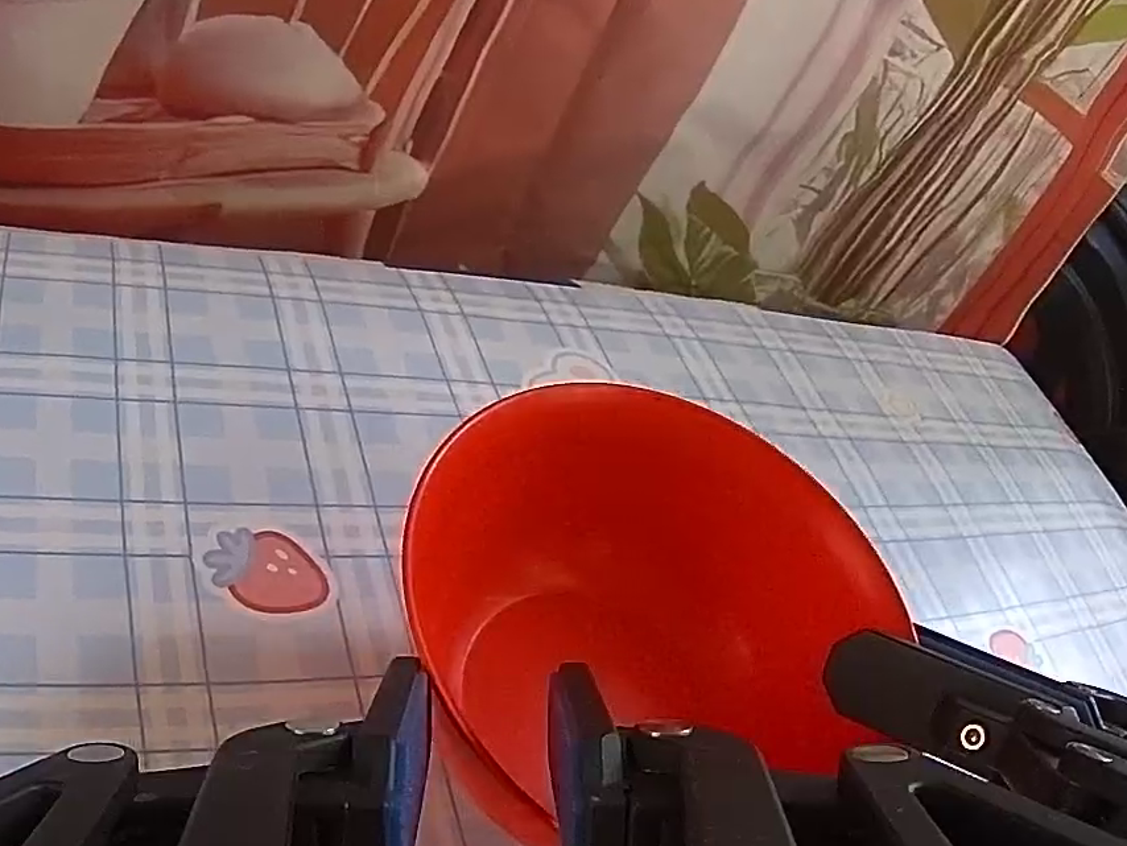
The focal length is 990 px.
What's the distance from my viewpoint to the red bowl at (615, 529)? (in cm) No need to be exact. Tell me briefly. It's roughly 21 cm from the lens.
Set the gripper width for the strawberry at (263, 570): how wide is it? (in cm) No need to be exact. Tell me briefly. 3 cm wide.
